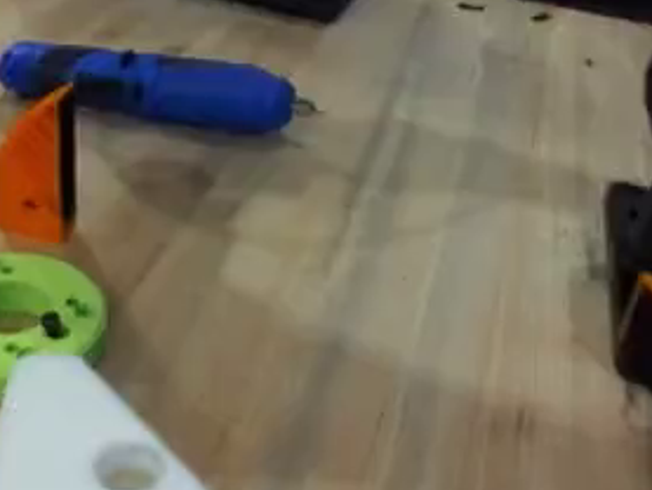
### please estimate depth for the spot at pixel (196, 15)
773 mm

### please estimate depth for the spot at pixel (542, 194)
594 mm

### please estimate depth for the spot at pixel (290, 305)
449 mm

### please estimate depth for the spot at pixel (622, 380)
445 mm

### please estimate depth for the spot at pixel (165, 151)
561 mm

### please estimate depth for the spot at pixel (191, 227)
493 mm

